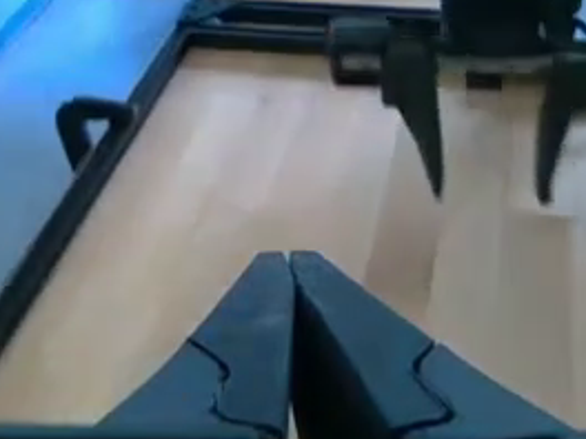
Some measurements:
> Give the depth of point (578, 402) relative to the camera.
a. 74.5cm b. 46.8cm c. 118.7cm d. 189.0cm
b
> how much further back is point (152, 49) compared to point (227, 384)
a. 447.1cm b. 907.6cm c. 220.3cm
c
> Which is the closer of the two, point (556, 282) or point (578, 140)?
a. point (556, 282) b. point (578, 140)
a
